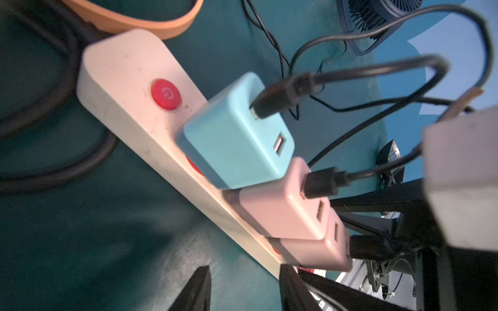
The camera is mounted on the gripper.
(1) In order to align with the red button @ (166, 93), should the arm translate left or right?
Solution: Left.
(2) How far off is the strip @ (129, 89) from the fingertips in each gripper direction, in inches?
Solution: 2.2 inches left; 3.2 inches up; 1.0 inches forward.
(3) Left/right offset of the blue adapter @ (234, 134) with respect to the end effector, in inches?
Solution: 0.2 inches left.
(4) Along the tool's pointing axis, how far past the tip is the red button @ (166, 93), in inches?
Solution: About 1.4 inches.
(5) how much up/down does the arm need to go, in the tool frame, to face the blue adapter @ (234, 134) straight on
Use inches.
Solution: 2.6 inches up.
